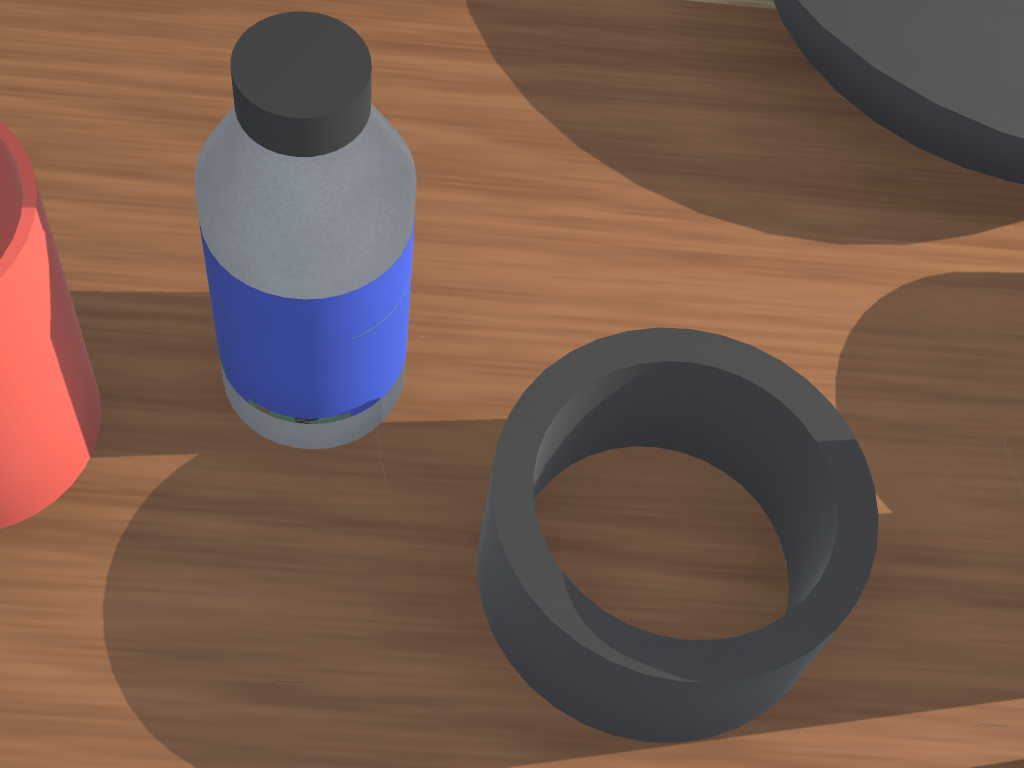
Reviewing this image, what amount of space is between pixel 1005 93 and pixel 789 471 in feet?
0.61

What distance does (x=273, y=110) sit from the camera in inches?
12.29

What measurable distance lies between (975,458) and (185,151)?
0.843ft

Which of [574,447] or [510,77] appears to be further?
[510,77]

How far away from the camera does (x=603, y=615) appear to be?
350mm

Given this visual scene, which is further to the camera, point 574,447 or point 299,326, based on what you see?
point 574,447

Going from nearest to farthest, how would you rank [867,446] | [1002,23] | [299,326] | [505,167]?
[299,326] < [867,446] < [505,167] < [1002,23]

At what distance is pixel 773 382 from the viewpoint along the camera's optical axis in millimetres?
386

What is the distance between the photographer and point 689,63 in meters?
0.50

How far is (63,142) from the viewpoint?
463 mm

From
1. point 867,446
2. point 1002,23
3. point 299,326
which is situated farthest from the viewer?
point 1002,23

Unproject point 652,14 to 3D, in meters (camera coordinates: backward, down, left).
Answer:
(-0.513, -0.127, -0.048)

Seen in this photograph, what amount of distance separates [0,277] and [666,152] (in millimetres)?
233

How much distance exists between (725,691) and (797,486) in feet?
0.23

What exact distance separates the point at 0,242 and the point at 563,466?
0.533 feet

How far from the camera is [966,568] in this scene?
418mm

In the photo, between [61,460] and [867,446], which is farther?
[867,446]

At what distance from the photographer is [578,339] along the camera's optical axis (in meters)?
0.44

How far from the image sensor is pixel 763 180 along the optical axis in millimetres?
481

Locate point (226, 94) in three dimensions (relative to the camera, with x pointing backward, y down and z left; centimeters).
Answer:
(-47.8, -9.3, 9.1)

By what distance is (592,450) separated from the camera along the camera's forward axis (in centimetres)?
42.3

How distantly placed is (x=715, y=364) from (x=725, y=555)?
0.194ft

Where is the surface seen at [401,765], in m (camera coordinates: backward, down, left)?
(-0.376, 0.096, 0.028)
